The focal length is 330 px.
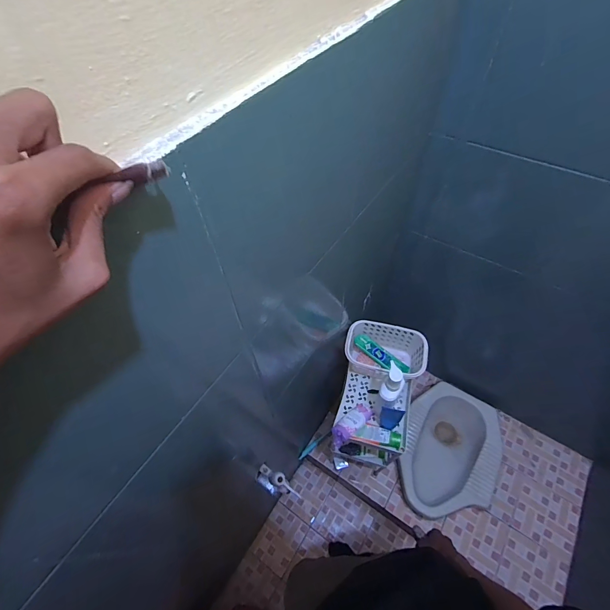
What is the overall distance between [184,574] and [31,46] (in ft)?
4.633

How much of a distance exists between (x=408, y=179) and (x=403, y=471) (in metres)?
1.086

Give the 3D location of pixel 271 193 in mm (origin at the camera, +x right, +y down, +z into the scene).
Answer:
(-103, -349, 1037)

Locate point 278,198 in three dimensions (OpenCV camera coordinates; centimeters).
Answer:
(-8.3, -33.6, 104.7)

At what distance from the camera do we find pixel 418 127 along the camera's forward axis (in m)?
0.819

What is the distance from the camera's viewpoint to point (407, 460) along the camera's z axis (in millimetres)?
1325

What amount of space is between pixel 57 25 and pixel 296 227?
0.928 meters

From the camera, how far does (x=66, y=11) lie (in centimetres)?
16.5

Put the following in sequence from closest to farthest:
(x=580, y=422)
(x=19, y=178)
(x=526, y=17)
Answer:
(x=19, y=178) → (x=526, y=17) → (x=580, y=422)

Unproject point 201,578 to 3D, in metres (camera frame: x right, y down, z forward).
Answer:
(-0.365, 0.960, 1.166)

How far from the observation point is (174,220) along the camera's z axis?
0.881ft

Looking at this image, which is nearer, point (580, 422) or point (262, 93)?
point (262, 93)

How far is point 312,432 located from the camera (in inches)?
56.54

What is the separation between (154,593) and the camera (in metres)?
1.000

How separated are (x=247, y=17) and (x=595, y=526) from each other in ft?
5.971

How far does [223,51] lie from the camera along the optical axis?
24.7cm

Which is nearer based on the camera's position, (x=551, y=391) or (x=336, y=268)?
(x=336, y=268)

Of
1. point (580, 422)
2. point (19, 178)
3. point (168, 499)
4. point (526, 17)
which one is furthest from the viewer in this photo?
point (580, 422)

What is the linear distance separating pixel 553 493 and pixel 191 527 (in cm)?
138.2

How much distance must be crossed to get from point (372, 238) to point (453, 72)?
46.8cm

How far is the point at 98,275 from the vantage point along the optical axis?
173 mm

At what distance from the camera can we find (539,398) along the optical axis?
1393mm
